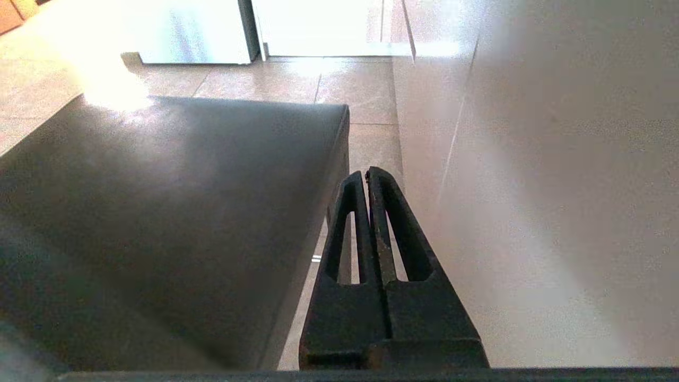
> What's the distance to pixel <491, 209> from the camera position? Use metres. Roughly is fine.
0.29m.
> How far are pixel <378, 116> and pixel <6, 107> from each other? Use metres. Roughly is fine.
1.71m.
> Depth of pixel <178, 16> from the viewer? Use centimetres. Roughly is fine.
165cm.
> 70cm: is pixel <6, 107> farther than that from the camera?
Yes.
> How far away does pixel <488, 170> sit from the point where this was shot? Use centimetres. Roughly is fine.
30cm.
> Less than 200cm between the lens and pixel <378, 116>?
Yes.
